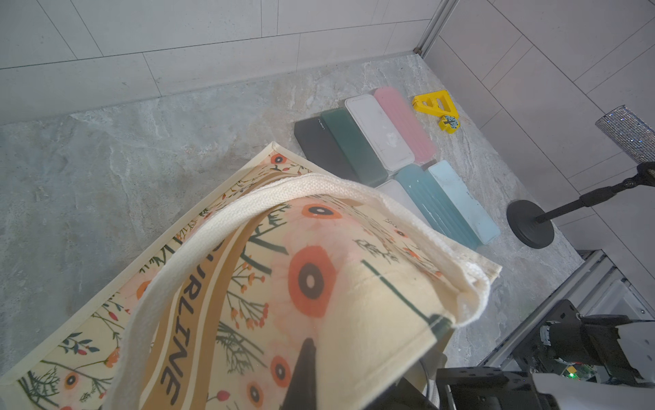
> As seen in the photo, which lies farther from the camera: the surface at [104, 81] or the surface at [585, 130]?
the surface at [585, 130]
> Between the surface at [122, 223] and the surface at [260, 63], which is further from where the shot was taken?
the surface at [260, 63]
> What is the distance between the camera and the surface at [72, 291] (inches)?
12.5 in
> How far away does the surface at [189, 52] sit from the point where this was shot (inches)?
17.7 in
> What distance separates the surface at [451, 97] from the camera (inches)?
28.2 in
